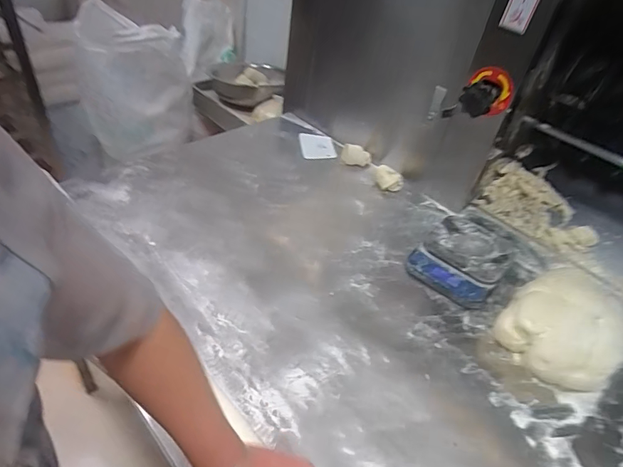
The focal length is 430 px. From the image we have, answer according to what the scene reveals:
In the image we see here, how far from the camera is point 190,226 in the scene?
2.758 ft

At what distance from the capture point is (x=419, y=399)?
633 mm

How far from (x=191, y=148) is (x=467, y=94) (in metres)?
0.657

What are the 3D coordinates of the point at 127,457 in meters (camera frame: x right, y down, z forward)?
(-0.498, 0.606, 1.132)

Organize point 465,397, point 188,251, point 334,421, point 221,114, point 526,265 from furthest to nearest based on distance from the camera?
point 221,114 > point 526,265 > point 188,251 > point 465,397 > point 334,421

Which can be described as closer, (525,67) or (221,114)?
(525,67)

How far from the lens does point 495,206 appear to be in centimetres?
100.0

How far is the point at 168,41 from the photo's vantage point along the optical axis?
155.6cm

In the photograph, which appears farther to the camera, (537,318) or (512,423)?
(537,318)

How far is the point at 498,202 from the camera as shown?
1.011 meters

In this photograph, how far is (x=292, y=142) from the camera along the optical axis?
115.8 centimetres

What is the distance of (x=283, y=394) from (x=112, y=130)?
4.250 ft

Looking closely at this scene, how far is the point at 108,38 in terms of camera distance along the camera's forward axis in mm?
1420

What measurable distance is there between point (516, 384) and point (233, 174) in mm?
709

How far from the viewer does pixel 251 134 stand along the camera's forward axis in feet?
3.809

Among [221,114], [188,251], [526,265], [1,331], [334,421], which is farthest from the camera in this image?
[221,114]

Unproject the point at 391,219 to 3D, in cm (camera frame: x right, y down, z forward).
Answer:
(17.5, -3.1, 95.5)

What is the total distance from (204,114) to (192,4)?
1.886ft

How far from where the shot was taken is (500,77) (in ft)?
2.655

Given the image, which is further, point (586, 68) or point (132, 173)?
point (132, 173)

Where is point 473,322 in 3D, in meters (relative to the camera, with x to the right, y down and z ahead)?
(0.279, 0.154, 0.757)

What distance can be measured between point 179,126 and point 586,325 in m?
1.446

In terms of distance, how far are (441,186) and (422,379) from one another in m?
0.570
